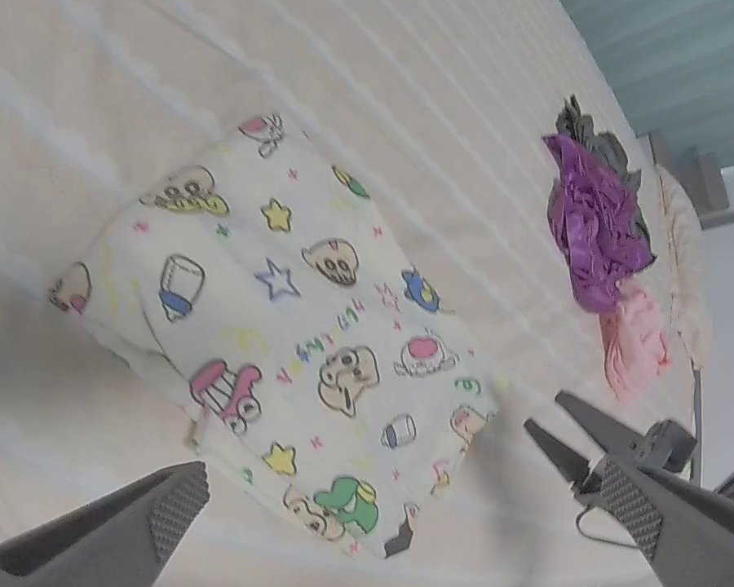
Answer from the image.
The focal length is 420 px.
[INFO] proximity winner point (478,553) vs point (410,3): Point (478,553)
[INFO] camera range to point (166,41): 265 mm
[INFO] point (254,501) camera range: 258 mm
[INFO] point (522,40) depth (from camera): 707 mm
[INFO] point (592,43) camera distance: 1337 mm
[INFO] point (495,518) z-depth: 421 mm
